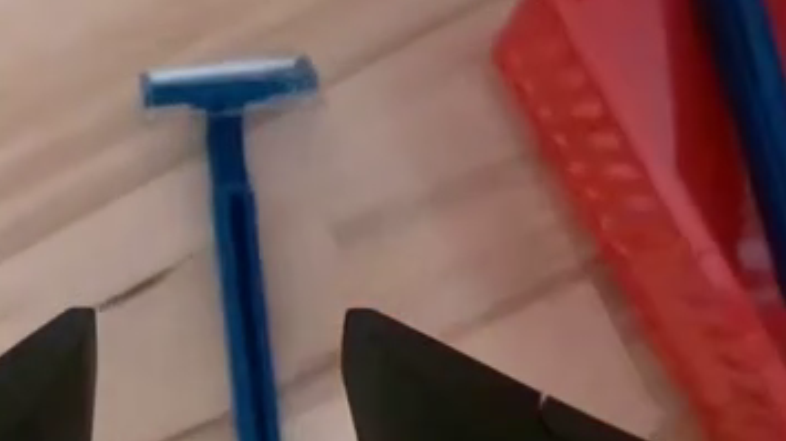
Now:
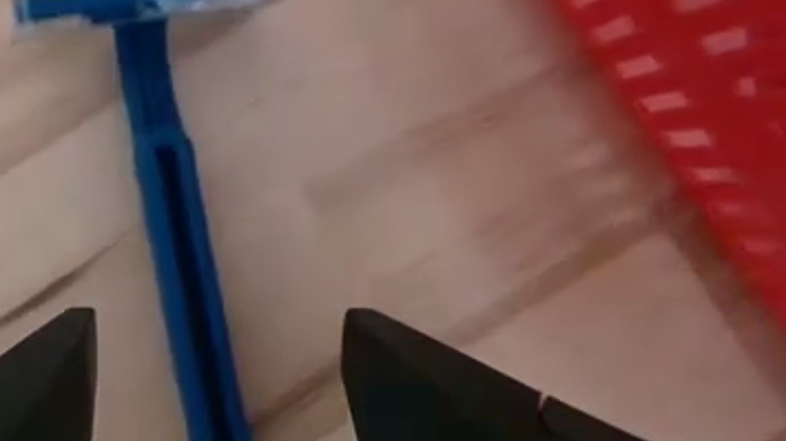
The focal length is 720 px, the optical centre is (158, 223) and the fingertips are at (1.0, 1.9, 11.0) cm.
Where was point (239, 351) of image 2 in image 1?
[275, 336]
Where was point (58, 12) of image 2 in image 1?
[172, 100]
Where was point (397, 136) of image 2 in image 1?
[404, 191]
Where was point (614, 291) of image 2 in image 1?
[553, 316]
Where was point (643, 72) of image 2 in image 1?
[580, 171]
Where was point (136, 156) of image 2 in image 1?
[214, 198]
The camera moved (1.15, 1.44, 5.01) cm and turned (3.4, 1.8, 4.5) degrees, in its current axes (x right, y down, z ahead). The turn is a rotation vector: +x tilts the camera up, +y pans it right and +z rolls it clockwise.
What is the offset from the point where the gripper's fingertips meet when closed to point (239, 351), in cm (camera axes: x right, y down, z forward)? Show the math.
Same point in image 1: (275, 336)
Lens distortion: small
With the camera's turn undone = (275, 336) rotated by (-3.4, -1.8, -4.5) degrees = (263, 371)
Shift in x = 263 - 239 = 24 px
Pixels from centre = 263 - 158 = 105 px
Depth = (focal length * move right - pixels from centre * move ahead) / shift = (720 * 1.15 - 105 * 5.01) / 24 = (828 - 526.05) / 24 = 301.95 / 24 = 12.6 cm
Right of the camera = (x - centre x) * depth / focal length = (239 - 158) * 12.6 / 720 = 1.4 cm
Down from the camera = (y - centre y) * depth / focal length = (351 - 223) * 12.6 / 720 = 2.2 cm
Offset = (right, down, depth) - fingertips = (1.4, 2.2, 12.6) - (1.0, 1.9, 11.0) = (0.4, 0.3, 1.6) cm
Between the fingers? maybe
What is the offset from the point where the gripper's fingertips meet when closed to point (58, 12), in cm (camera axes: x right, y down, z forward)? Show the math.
Same point in image 1: (172, 100)
Lens distortion: small
With the camera's turn undone = (172, 100) rotated by (-3.4, -1.8, -4.5) degrees = (141, 144)
Shift in y = 144 - 12 = 132 px
Pixels from centre = 144 - 223 = -79 px
Depth = (focal length * move down - pixels from centre * move ahead) / shift = (720 * 1.44 - (-79) * 5.01) / 132 = (1036.8 - (-395.79)) / 132 = 1432.59 / 132 = 10.9 cm
Right of the camera = (x - centre x) * depth / focal length = (58 - 158) * 10.9 / 720 = -1.5 cm
Down from the camera = (y - centre y) * depth / focal length = (12 - 223) * 10.9 / 720 = -3.2 cm
Offset = (right, down, depth) - fingertips = (-1.5, -3.2, 10.9) - (1.0, 1.9, 11.0) = (-2.5, -5.1, -0.1) cm
Between the fingers? no
